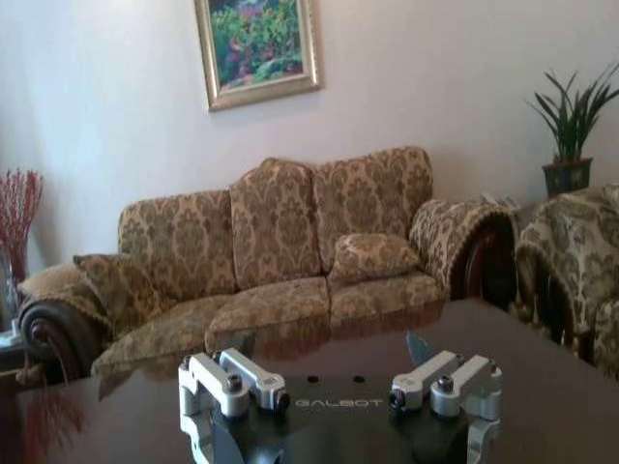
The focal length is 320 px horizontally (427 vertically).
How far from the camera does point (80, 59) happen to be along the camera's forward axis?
2201 mm

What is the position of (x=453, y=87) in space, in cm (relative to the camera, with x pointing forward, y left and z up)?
(217.3, -97.7, 77.4)

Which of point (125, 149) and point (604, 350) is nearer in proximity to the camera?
point (604, 350)

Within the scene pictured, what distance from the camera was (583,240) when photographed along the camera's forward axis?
1057 mm

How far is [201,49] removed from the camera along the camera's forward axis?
7.102ft

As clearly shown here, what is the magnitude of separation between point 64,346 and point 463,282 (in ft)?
5.910

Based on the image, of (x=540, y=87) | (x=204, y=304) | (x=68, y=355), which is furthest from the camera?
(x=540, y=87)

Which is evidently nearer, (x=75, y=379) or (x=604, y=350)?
(x=604, y=350)

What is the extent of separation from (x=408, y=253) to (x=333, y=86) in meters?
1.136

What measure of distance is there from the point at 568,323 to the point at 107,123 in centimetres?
276.0

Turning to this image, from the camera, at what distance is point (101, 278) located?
1.550m

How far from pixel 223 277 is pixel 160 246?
0.434m

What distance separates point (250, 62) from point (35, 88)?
1.547 meters

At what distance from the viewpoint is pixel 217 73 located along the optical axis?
219.1cm

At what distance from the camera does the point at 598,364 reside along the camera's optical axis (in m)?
0.983

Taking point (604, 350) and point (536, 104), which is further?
point (536, 104)

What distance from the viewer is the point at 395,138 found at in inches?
86.40

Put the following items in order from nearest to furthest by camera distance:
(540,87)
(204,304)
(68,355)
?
(68,355) < (204,304) < (540,87)

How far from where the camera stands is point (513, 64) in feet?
7.063

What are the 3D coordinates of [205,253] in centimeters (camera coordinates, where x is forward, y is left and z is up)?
(196.7, 66.7, -8.2)

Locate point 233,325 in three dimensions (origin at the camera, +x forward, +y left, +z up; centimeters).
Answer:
(137.3, 34.3, -29.2)

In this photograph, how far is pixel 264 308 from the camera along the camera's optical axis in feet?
4.670

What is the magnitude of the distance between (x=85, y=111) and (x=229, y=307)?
5.431 ft
